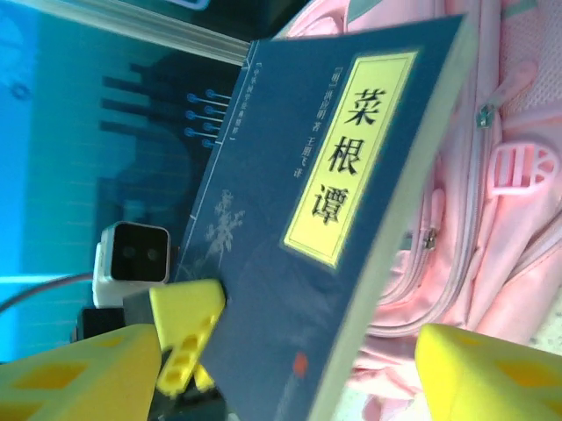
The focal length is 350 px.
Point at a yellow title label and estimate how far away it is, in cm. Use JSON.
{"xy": [322, 218], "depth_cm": 14.3}
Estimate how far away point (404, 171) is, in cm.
12.2
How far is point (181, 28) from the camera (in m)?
0.687
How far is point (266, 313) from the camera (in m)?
0.155
